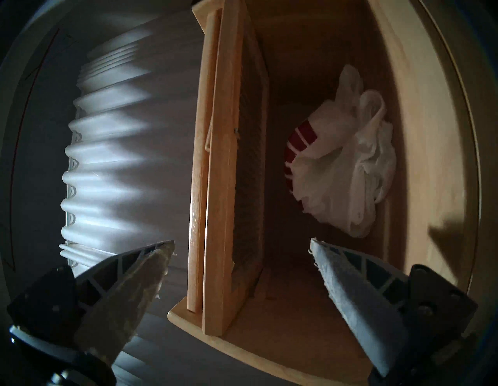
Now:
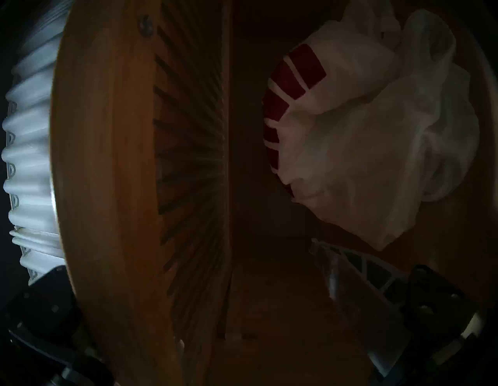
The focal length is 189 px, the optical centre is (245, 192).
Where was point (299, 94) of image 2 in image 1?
[303, 148]
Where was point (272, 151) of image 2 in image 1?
[289, 180]
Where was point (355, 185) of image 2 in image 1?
[333, 196]
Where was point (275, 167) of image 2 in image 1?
[291, 190]
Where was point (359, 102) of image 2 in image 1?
[340, 150]
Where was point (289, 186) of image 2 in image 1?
[300, 201]
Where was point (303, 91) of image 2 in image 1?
[306, 146]
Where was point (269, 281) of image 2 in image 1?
[290, 278]
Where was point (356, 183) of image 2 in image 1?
[334, 195]
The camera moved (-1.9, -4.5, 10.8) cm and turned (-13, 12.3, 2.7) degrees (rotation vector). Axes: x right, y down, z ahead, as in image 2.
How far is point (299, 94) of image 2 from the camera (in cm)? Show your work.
In image 1: (303, 148)
Lens distortion: small
Without the rotation = (303, 148) rotated by (13, -12.3, -2.7) degrees = (260, 100)
Parallax in x = 260 − 299 = -39 px
Pixels from centre = 260 − 245 = 15 px
Depth = (focal length × move right − pixels from centre × move ahead) / parallax = (189 × (-1.9) − 15 × 10.8) / (-39) = (-359.1 − 162) / (-39) = -521.1 / (-39) = 13.4 cm
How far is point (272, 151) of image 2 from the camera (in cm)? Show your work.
In image 1: (289, 180)
Lens distortion: small
Without the rotation = (289, 180) rotated by (13, -12.3, -2.7) degrees = (247, 135)
Parallax in x = 247 − 272 = -25 px
Pixels from centre = 247 − 245 = 2 px
Depth = (focal length × move right − pixels from centre × move ahead) / parallax = (189 × (-1.9) − 2 × 10.8) / (-25) = (-359.1 − 21.6) / (-25) = -380.7 / (-25) = 15.2 cm
